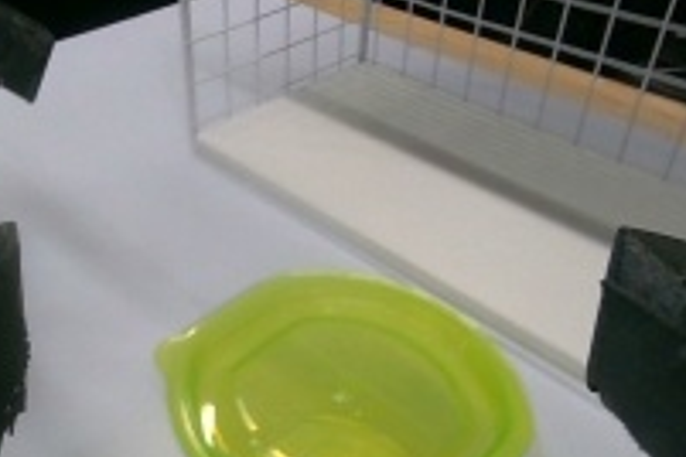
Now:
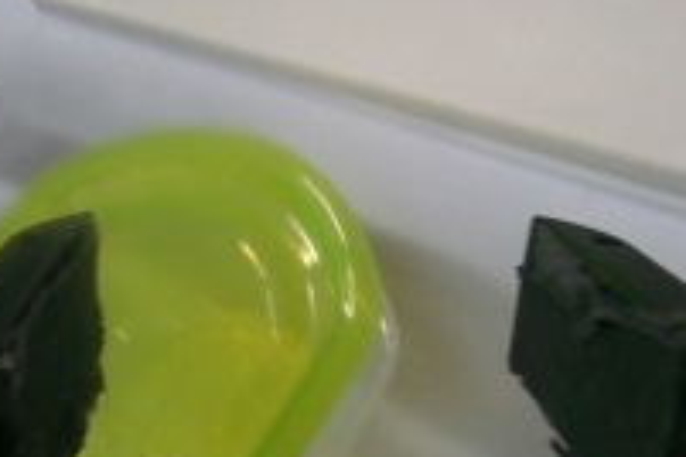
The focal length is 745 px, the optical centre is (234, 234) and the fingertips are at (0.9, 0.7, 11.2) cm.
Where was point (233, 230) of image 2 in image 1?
[407, 357]
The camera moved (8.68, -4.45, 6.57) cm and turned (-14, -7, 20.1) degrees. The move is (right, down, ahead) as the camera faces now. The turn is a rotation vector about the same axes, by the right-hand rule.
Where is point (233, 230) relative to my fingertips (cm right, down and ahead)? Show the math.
Same point in image 1: (407, 357)
Lens distortion: small
With the camera's turn undone = (407, 357) rotated by (14, 7, -20.1) degrees = (506, 93)
Shift in x = 506 - 233 = 273 px
Pixels from centre = 506 - 234 = 272 px
Depth = (focal length · move right - pixels from centre · move ahead) / shift = (745 · 8.68 - 272 · 6.57) / 273 = (6466.6 - 1787.04) / 273 = 4679.56 / 273 = 17.1 cm
Right of the camera = (x - centre x) · depth / focal length = (233 - 234) · 17.1 / 745 = 0.0 cm
Down from the camera = (y - centre y) · depth / focal length = (230 - 234) · 17.1 / 745 = -0.1 cm
Offset = (right, down, depth) - fingertips = (0.0, -0.1, 17.1) - (0.9, 0.7, 11.2) = (-0.9, -0.8, 5.9) cm
Between the fingers? no
